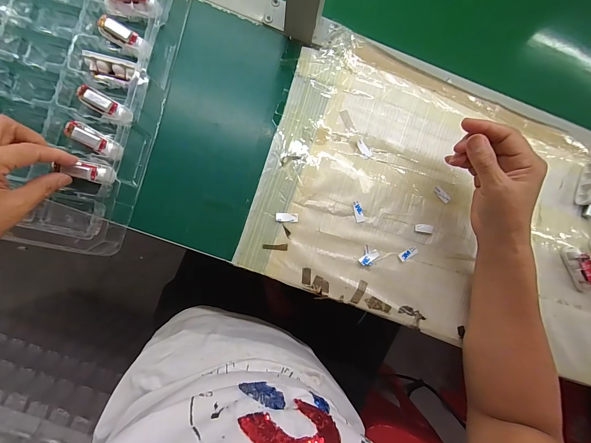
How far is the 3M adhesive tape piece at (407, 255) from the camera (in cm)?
35.6
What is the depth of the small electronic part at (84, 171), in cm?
30.5
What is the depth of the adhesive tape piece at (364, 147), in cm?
36.3
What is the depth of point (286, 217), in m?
0.34
